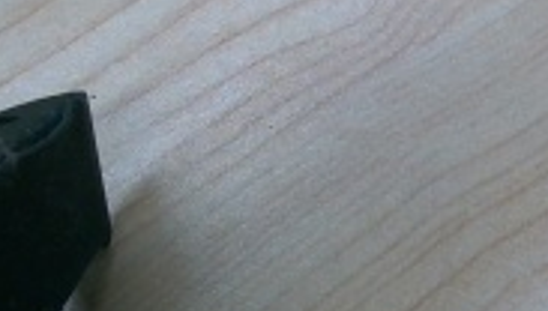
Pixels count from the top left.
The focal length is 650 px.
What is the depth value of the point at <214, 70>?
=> It's roughly 10.7 centimetres from the lens.
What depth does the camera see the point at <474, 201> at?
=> About 9.4 centimetres from the camera.
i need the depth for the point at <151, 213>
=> The depth is 10.1 centimetres.
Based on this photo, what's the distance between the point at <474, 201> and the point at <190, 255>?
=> I'd say 4.2 centimetres.
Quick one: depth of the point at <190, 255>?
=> The point at <190, 255> sits about 9.7 centimetres away.
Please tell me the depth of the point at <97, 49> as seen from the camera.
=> It's about 11.2 centimetres away.
